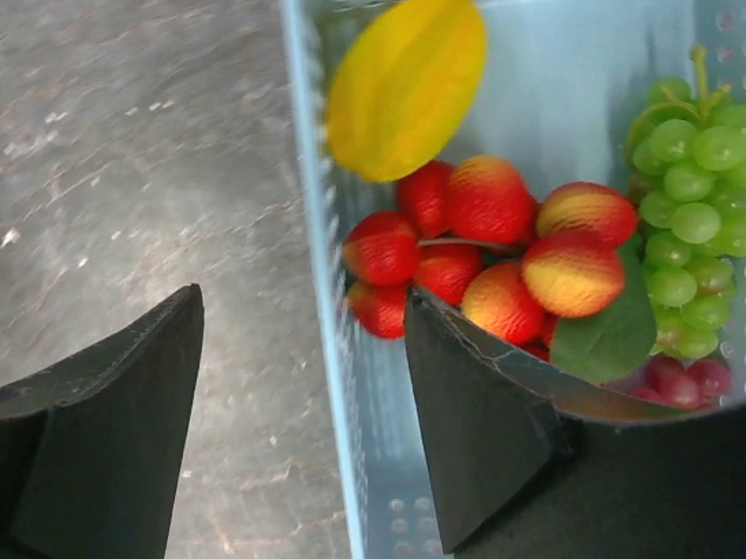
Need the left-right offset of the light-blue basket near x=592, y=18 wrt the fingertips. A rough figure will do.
6 inches to the right.
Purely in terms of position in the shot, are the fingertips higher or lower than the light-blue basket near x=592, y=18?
Lower.
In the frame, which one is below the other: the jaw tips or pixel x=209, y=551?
Pixel x=209, y=551.
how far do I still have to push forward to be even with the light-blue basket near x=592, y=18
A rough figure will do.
7 inches.
